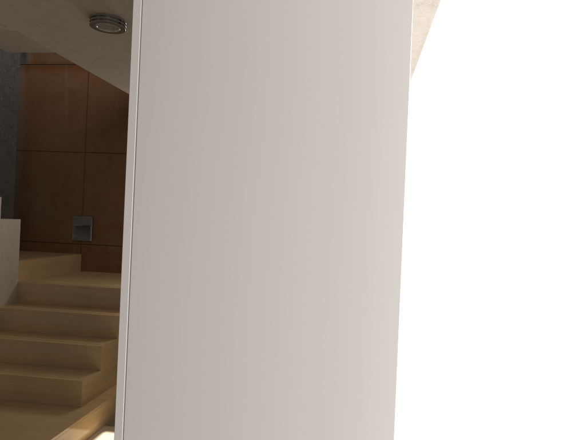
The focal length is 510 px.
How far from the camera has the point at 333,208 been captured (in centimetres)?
105

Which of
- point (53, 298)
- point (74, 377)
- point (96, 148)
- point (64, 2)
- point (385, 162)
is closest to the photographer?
point (385, 162)

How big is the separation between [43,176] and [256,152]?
5.09m

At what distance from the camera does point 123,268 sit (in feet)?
3.64

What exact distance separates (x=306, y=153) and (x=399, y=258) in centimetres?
29

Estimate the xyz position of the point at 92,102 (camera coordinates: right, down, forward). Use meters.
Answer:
(-2.12, -1.25, 5.37)

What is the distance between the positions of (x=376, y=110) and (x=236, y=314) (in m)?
0.52

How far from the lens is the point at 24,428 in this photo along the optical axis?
313 cm

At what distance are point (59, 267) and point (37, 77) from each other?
211 centimetres

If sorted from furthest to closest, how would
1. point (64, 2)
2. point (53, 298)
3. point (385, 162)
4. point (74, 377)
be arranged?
point (53, 298), point (74, 377), point (64, 2), point (385, 162)

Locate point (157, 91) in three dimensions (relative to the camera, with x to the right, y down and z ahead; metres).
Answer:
(-0.29, -0.28, 1.10)

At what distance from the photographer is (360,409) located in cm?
104

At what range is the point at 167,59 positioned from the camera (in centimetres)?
110

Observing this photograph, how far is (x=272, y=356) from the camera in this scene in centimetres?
107

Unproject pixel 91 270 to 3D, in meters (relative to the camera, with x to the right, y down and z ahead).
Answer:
(-2.13, 0.53, 5.36)

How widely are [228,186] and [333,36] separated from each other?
0.38 m

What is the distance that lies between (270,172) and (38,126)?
522 cm

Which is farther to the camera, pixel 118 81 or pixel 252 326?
pixel 118 81

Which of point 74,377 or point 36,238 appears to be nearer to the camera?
point 74,377

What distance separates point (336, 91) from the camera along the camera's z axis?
1053mm

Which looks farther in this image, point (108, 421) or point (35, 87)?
point (35, 87)

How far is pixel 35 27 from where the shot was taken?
2.70 metres

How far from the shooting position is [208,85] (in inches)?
42.8
